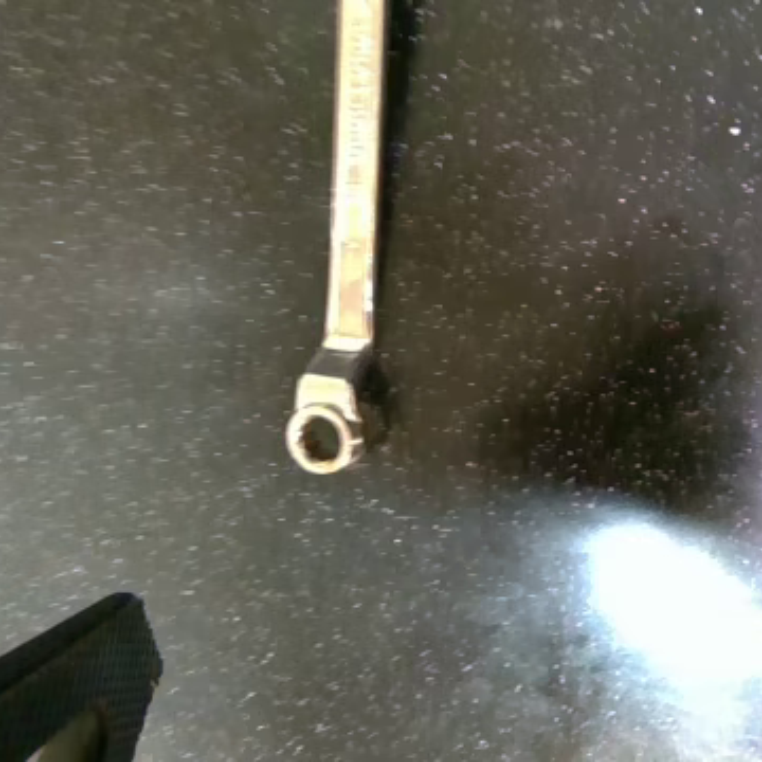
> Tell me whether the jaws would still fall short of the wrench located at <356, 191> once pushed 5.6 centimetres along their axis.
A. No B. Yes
B
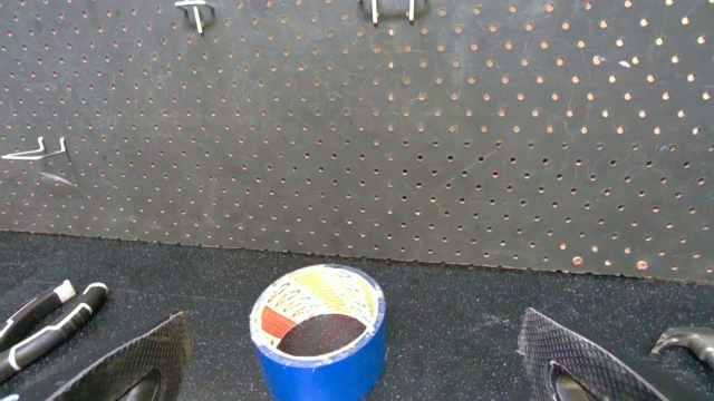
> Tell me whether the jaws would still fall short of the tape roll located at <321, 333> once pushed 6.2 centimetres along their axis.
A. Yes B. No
A
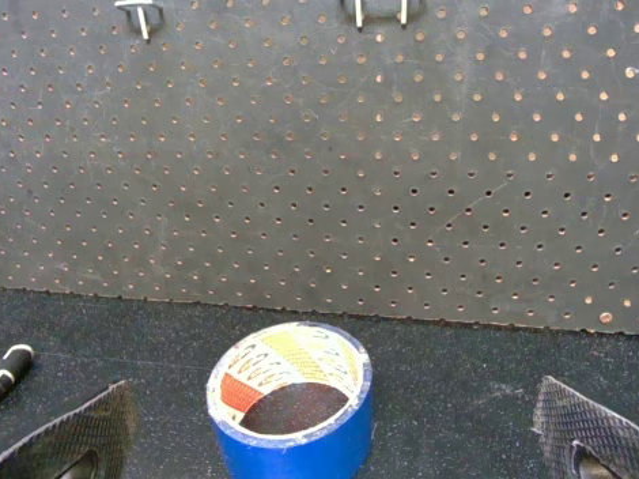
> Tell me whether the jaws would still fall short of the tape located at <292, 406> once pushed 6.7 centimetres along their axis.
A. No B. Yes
B
